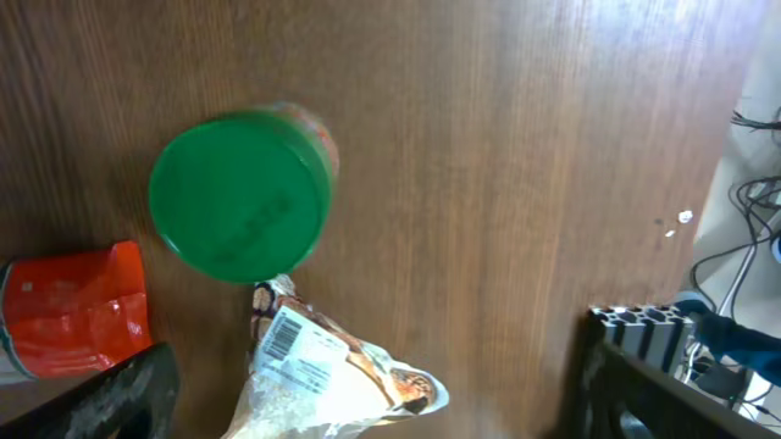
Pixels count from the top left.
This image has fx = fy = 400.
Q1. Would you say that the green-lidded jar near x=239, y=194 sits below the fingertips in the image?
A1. No

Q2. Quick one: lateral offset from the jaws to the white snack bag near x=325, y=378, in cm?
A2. Left by 3.7cm

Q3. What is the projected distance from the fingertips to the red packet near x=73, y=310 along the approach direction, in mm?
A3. 109mm

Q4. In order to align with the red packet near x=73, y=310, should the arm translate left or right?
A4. Left

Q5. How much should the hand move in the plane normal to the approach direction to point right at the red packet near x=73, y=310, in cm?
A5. Left by 18.0cm, down by 7.0cm

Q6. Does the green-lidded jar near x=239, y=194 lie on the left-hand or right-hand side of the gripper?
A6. Left

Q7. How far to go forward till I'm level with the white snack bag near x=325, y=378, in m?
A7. 0.100m

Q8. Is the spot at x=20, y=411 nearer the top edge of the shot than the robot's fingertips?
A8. No

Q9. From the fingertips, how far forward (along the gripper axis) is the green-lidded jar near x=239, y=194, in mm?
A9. 68mm

